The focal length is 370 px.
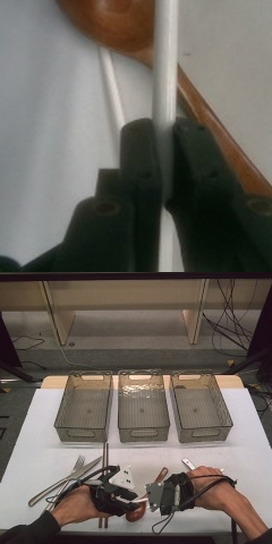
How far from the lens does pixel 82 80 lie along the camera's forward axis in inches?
6.42

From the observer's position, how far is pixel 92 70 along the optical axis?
164 mm

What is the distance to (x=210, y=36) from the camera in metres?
0.182

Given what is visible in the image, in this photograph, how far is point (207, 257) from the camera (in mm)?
77

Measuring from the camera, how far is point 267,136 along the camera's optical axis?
7.89 inches

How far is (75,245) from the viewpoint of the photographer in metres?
0.061

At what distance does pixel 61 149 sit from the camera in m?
0.164

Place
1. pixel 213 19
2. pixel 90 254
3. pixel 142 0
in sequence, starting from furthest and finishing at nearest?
pixel 213 19 > pixel 142 0 > pixel 90 254

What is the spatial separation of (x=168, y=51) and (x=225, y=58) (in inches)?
4.08

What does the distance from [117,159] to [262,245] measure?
0.380 ft

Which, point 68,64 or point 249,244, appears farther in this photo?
point 68,64

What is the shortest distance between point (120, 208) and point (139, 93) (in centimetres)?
10.8

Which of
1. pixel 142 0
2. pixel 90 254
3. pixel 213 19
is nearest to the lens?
pixel 90 254

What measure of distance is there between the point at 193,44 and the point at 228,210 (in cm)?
12.3

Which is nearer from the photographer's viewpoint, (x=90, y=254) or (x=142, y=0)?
(x=90, y=254)

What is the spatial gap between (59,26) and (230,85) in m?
0.090

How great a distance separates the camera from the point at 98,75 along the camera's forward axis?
166 millimetres

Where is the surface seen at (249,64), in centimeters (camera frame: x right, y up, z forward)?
(5.9, 3.7, 19.2)

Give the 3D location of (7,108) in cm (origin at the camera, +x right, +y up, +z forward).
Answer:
(-5.4, 1.1, 15.4)

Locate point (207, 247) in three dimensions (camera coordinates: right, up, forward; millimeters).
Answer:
(14, -23, 76)

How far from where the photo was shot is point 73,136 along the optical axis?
165 millimetres

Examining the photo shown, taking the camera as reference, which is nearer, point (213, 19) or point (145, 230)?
point (145, 230)

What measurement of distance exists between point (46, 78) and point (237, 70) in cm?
9.7
